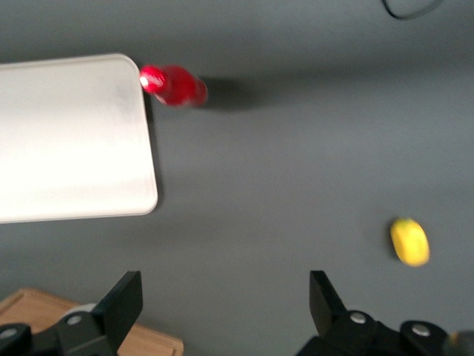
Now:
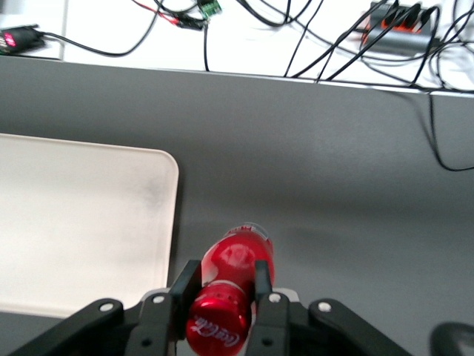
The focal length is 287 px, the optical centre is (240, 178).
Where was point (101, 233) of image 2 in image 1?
[88, 143]
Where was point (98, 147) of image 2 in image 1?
[61, 64]
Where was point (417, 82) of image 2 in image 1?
out of view
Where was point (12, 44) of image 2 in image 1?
out of view
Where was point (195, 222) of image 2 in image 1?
[167, 116]
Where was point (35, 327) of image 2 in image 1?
[60, 229]
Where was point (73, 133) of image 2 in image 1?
[34, 54]
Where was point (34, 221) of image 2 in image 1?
[28, 144]
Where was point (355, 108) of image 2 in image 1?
out of view
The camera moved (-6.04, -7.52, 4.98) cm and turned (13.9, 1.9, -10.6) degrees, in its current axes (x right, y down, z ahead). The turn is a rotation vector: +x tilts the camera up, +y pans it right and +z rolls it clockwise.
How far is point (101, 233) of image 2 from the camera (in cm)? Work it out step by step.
In image 1: (88, 143)
Lens distortion: small
Without the rotation = (88, 143) rotated by (-13.9, -1.9, 10.6) degrees = (80, 184)
Parallax in y = 184 − 233 = -49 px
Pixels from centre = 184 − 178 = 6 px
Depth = (focal length × move down − pixels from centre × move ahead) ÷ parallax = (287 × (-7.52) − 6 × 4.98) ÷ (-49) = (-2158.24 − 29.88) ÷ (-49) = -2188.12 ÷ (-49) = 44.7 cm
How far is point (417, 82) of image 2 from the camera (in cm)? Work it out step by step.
In image 1: out of view, so can't triangulate
Depth ≈ 44.4 cm
